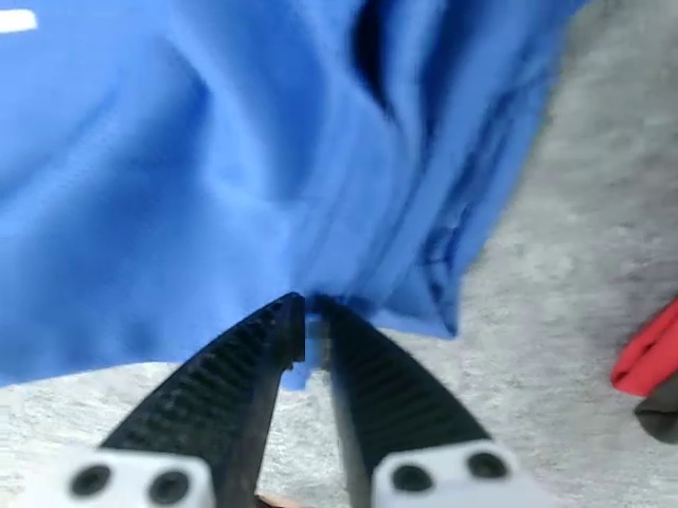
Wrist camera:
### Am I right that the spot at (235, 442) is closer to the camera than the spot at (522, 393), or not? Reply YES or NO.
YES.

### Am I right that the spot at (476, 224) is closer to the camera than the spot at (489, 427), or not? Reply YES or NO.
YES.

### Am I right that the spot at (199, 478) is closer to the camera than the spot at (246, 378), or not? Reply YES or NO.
YES.

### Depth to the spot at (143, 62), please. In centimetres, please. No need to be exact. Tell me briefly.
From the viewpoint of this photo, the spot at (143, 62) is 10 cm away.

